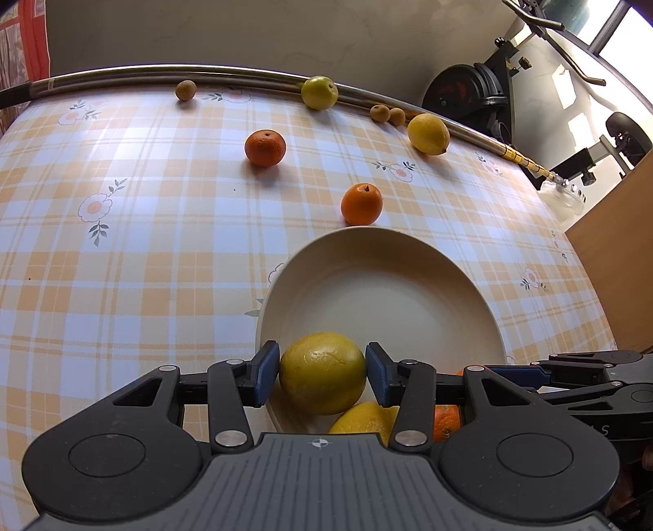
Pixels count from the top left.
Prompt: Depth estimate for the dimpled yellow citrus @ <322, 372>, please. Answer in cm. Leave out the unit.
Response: 13.0

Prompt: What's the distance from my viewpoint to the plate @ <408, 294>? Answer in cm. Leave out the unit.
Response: 24.2

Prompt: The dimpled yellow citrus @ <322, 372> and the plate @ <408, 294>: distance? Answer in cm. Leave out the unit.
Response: 13.4

